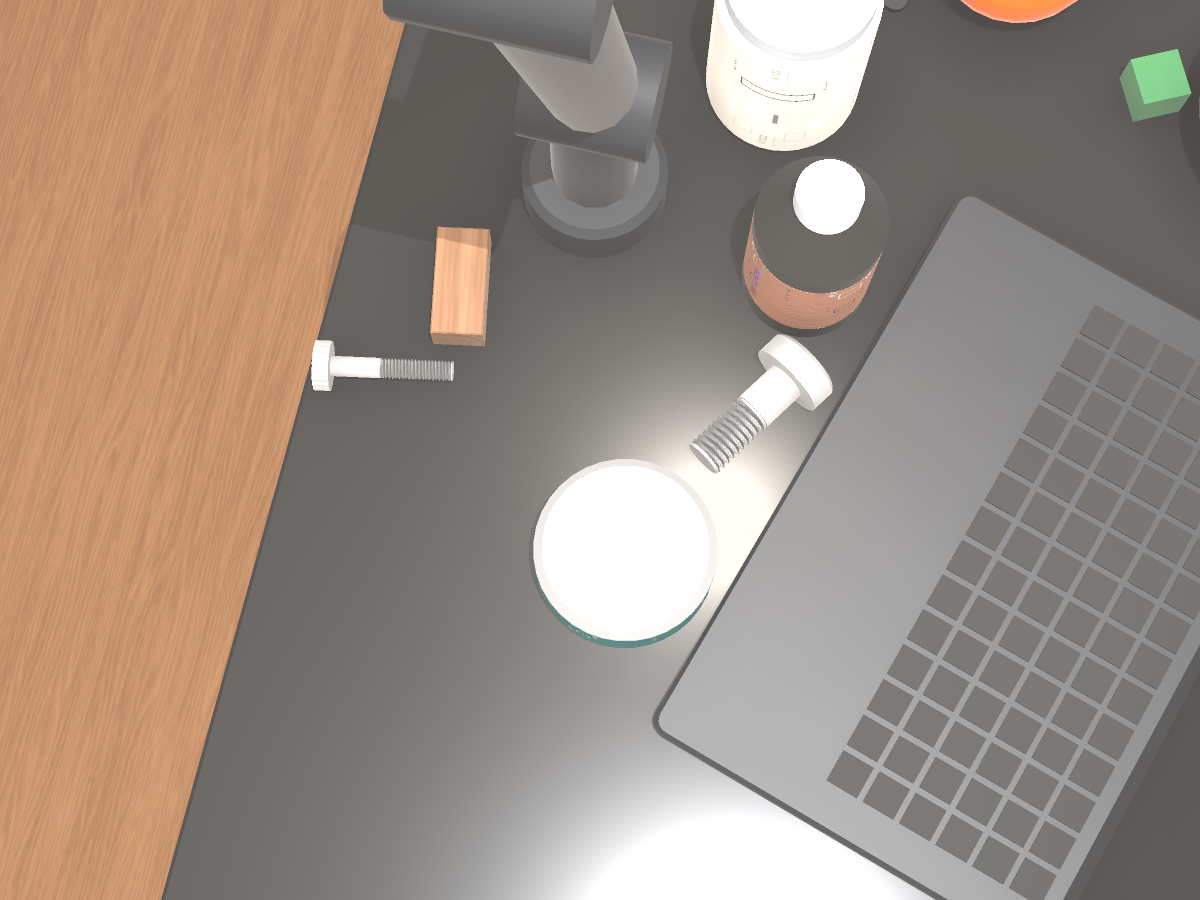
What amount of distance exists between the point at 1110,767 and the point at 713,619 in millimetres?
194

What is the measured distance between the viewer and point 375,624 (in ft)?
3.37

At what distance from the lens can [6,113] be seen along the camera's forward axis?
178.8 centimetres

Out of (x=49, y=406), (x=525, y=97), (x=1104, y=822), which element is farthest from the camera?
(x=49, y=406)

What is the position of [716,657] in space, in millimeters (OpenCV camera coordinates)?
(54, 96, 1011)

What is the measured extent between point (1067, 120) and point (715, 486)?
0.839 feet

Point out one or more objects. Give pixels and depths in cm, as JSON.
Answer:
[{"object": "can", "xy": [625, 553], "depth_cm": 99.8}, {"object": "bottle", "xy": [813, 245], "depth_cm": 95.6}]

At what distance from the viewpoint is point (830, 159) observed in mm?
942

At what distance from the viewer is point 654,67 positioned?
0.92 metres

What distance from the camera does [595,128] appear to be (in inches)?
35.74

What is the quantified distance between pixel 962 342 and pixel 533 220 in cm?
21.5

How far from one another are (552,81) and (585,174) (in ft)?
0.81

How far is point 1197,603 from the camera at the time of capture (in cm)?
101.5

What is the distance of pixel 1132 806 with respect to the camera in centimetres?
98.5

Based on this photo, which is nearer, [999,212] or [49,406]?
[999,212]

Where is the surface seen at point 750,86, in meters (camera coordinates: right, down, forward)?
(0.069, -0.168, 1.004)

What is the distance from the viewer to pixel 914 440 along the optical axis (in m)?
1.03

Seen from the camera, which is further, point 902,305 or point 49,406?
point 49,406
